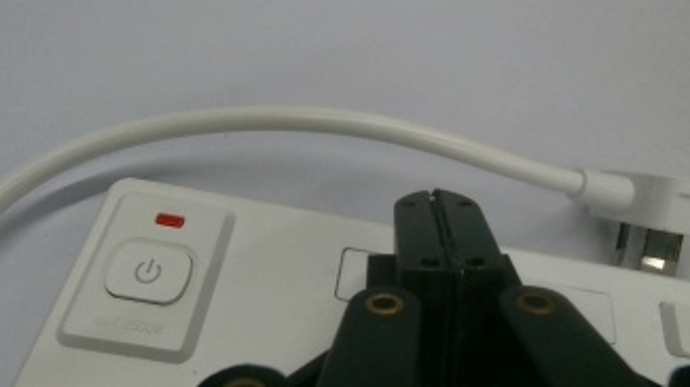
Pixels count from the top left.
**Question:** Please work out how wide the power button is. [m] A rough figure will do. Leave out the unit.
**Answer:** 0.02

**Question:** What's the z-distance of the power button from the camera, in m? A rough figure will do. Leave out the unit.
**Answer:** 0.11

